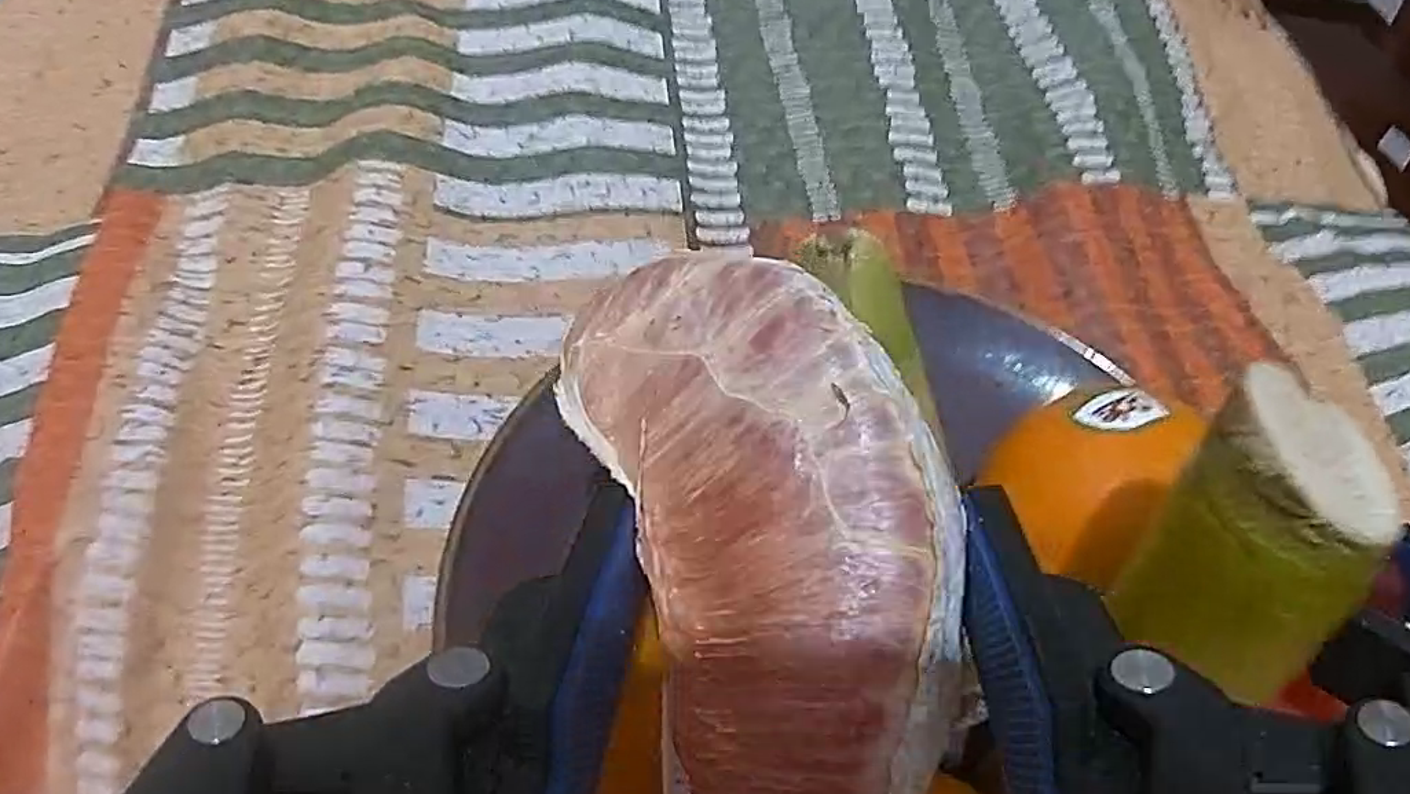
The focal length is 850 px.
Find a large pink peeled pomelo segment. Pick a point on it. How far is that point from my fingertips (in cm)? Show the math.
Where the fingertips would meet: at (805, 515), depth ≈ 13.1 cm
Large pink peeled pomelo segment: at (799, 522), depth ≈ 10.3 cm
Ahead = object depth - fingertip depth = 10.3 - 13.1 = -2.8 cm
Right of the fingertips ≈ -0.1 cm
Down from the fingertips ≈ -0.6 cm
Total distance = √(ahead² + right² + down²) = √((-2.8)² + (-0.1)² + (-0.6)²) = 2.9 cm
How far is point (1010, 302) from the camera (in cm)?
25.2
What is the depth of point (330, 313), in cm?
19.2
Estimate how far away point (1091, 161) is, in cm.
28.3
